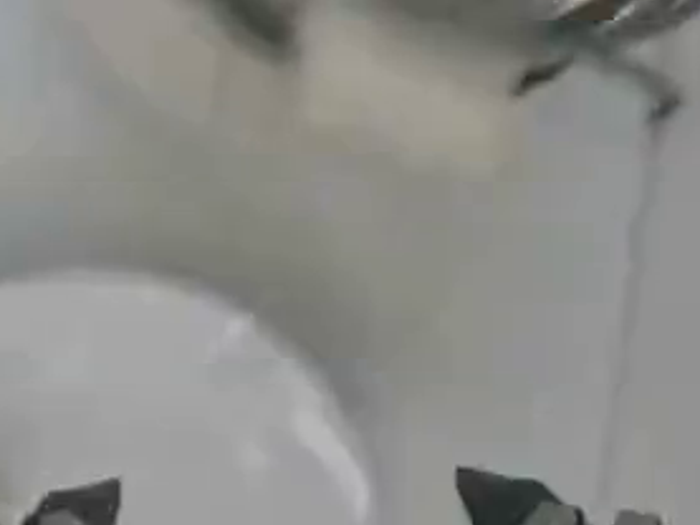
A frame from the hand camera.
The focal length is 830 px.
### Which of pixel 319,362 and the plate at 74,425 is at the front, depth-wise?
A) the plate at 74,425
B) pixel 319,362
A

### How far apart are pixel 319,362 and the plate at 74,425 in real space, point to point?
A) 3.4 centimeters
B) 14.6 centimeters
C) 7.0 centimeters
B

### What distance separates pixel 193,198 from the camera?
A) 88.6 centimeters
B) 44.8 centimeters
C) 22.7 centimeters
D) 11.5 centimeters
B

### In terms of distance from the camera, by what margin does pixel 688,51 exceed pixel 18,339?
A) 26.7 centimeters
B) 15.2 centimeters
A

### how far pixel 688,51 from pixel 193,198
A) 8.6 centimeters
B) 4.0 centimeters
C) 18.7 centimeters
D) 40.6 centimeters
D

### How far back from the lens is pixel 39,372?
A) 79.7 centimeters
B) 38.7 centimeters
B

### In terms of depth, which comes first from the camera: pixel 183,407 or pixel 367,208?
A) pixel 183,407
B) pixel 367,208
A

